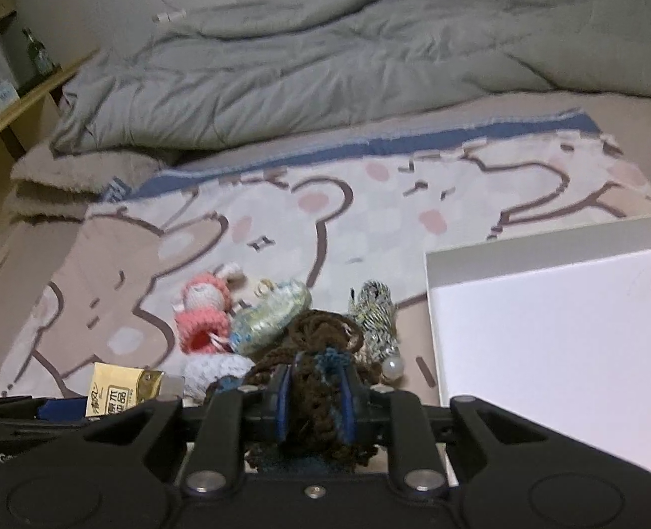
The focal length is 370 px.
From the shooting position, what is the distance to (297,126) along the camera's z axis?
701 mm

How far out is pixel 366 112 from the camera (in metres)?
0.676

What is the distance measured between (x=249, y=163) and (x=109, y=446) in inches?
26.22

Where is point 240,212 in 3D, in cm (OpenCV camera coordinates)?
(-12.4, -7.7, 53.2)

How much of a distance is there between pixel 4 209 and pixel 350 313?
1.024 m

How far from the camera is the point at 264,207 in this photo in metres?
0.527

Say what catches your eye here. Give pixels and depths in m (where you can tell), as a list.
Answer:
- pale lace roll (210, 370)
- white box (561, 335): 0.285 m
- pearl (393, 366): 0.294 m

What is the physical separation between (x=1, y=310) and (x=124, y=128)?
0.470m

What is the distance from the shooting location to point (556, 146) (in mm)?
455

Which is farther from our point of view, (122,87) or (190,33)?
(190,33)

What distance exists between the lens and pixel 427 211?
44.7 cm

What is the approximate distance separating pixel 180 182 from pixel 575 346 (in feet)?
2.126

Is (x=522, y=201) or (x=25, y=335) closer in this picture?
(x=522, y=201)

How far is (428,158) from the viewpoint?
0.520 m

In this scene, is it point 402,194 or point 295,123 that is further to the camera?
point 295,123

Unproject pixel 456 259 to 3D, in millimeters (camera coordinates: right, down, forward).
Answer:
(124, -5, 339)

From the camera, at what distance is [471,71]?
62.0cm

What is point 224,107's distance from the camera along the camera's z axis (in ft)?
2.286
